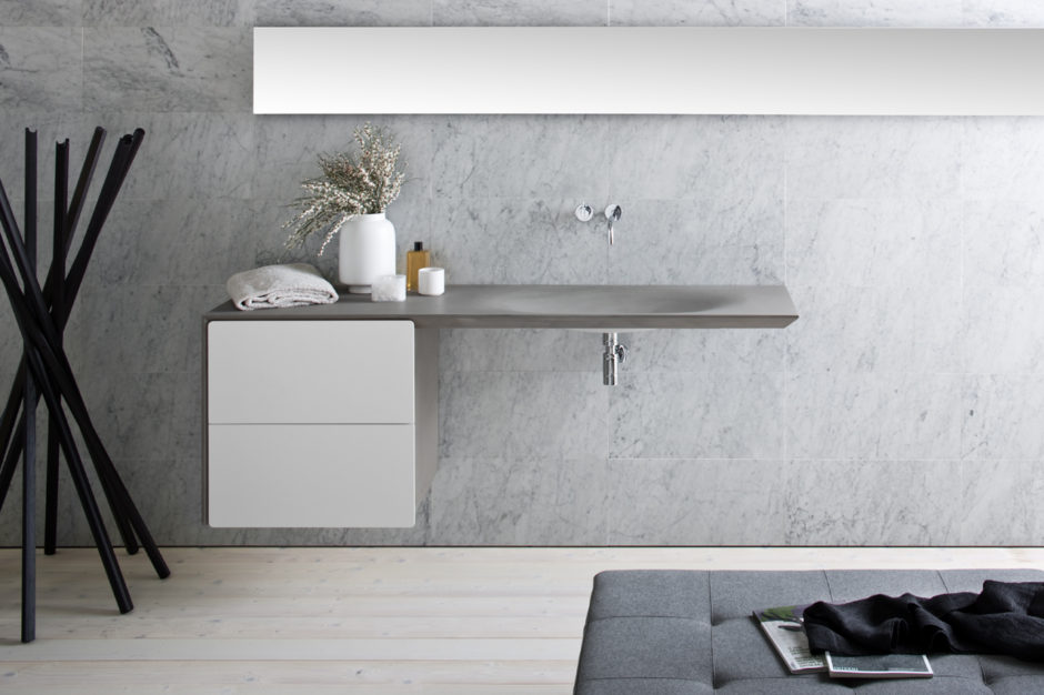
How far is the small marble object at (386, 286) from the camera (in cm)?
346.3
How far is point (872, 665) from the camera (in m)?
2.057
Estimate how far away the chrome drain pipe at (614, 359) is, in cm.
364.3
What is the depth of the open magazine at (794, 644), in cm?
220.7
